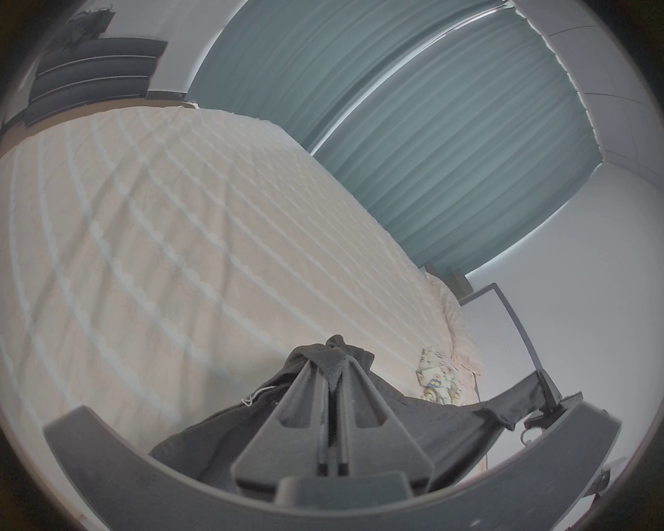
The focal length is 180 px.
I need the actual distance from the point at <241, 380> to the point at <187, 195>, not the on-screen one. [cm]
33.3 centimetres
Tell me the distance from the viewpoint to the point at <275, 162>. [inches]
24.0 inches
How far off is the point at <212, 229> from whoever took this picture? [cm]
28.4 centimetres
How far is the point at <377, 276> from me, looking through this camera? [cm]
66.0 centimetres
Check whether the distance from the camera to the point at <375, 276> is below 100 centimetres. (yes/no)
Yes
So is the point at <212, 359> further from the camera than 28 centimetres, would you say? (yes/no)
No
